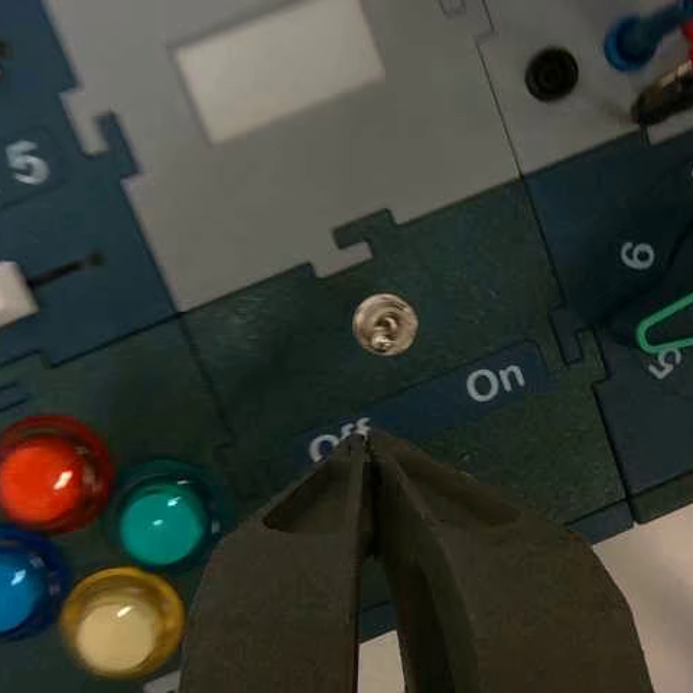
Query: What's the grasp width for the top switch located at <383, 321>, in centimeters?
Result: Roughly 1.8 cm
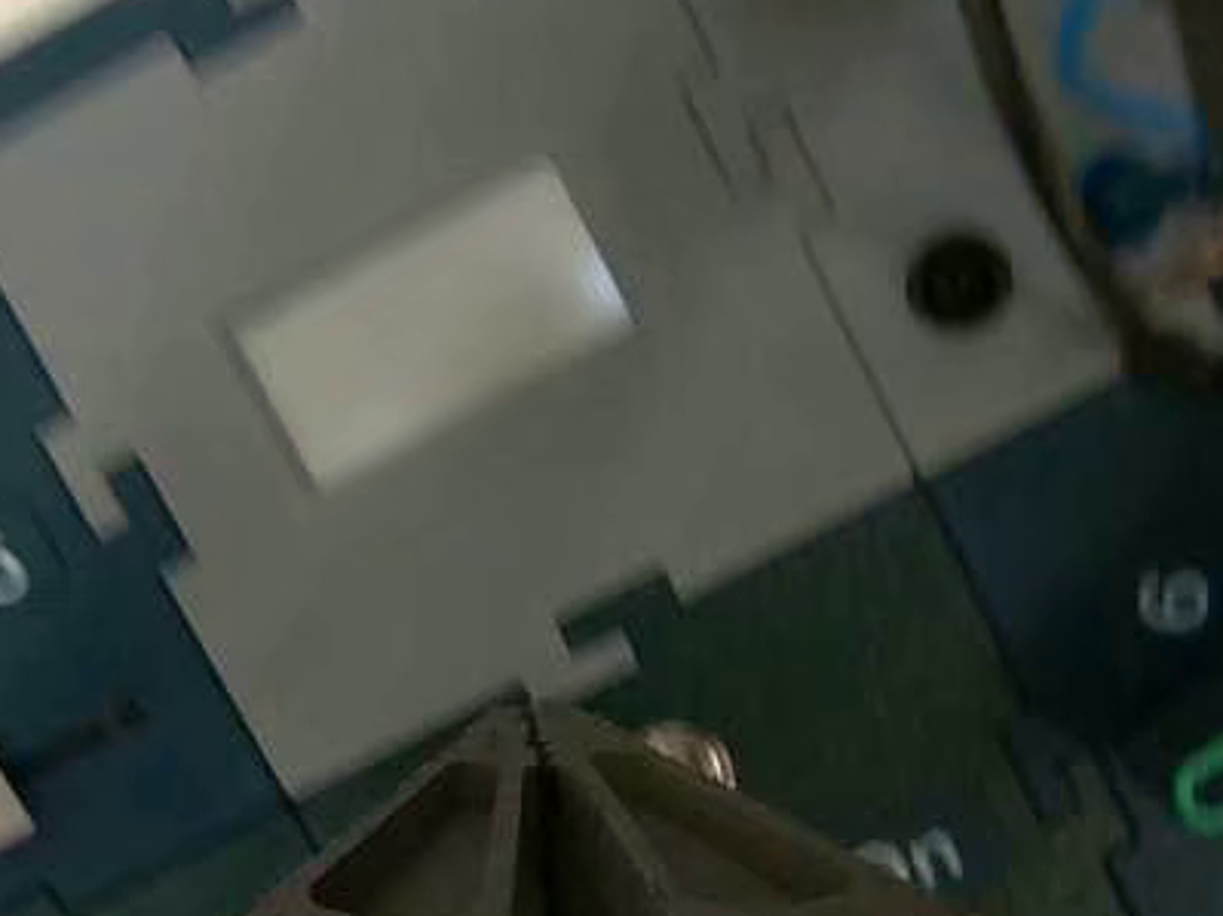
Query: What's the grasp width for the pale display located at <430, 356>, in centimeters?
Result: Roughly 2.6 cm
